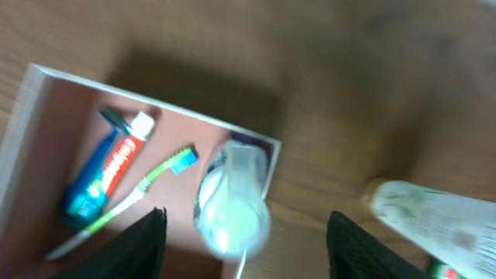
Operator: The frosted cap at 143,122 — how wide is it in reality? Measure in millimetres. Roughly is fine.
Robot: 20 mm
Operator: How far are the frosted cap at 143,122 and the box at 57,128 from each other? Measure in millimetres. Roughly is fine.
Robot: 73 mm
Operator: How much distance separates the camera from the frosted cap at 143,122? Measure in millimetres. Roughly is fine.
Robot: 261 mm
